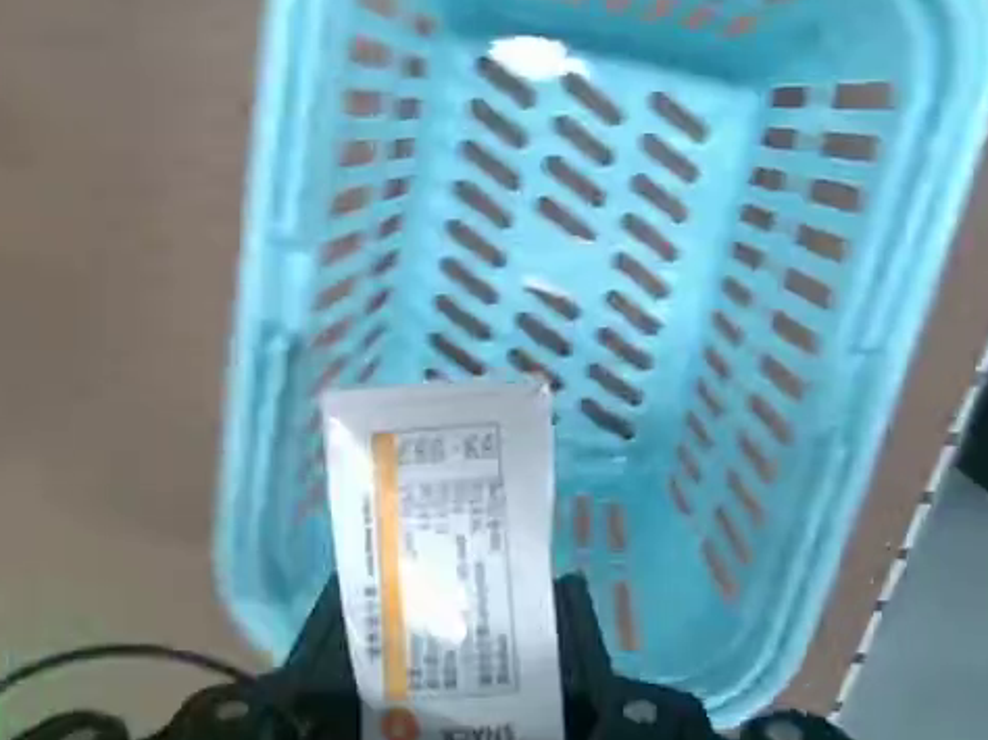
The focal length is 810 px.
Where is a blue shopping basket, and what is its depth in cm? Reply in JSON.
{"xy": [613, 267], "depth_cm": 45.3}
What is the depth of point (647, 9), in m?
0.372
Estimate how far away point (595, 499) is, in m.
0.468
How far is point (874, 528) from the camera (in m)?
0.496
